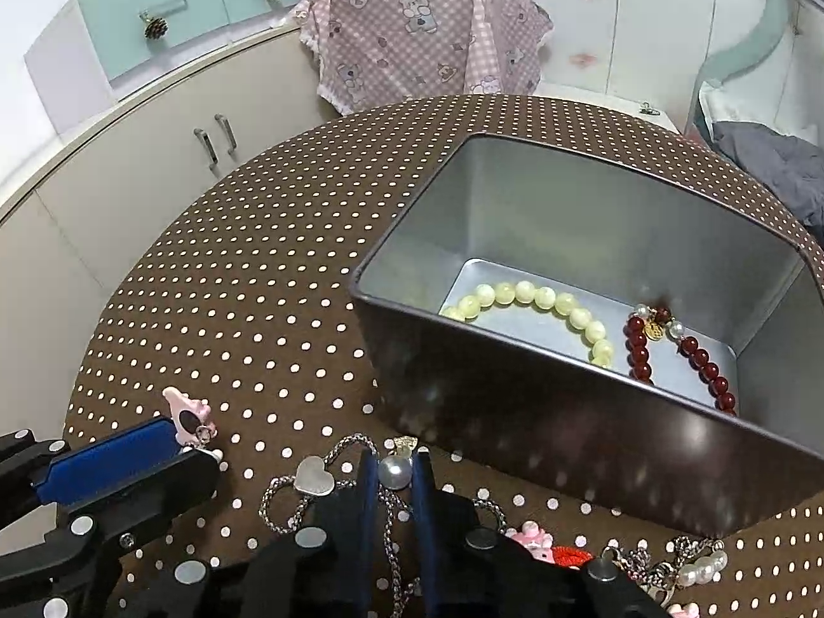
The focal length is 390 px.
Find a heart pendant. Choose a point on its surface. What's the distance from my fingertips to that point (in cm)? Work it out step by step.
Where the fingertips would meet: at (395, 474), depth ≈ 12.9 cm
Heart pendant: at (314, 480), depth ≈ 12.6 cm
Forward = object depth − fingertip depth = 12.6 − 12.9 = -0.3 cm
Right of the fingertips ≈ -2.7 cm
Down from the fingertips ≈ 0.2 cm
Total distance = √(forward² + right² + down²) = √((-0.3)² + (-2.7)² + 0.2²) = 2.7 cm
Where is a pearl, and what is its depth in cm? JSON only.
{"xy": [504, 291], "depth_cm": 15.7}
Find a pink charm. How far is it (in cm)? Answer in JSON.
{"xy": [194, 429], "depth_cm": 12.0}
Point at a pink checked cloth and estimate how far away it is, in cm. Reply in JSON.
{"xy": [387, 42], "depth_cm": 75.8}
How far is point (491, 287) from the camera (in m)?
0.158
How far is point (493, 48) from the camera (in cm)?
67.2
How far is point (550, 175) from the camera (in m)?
0.125
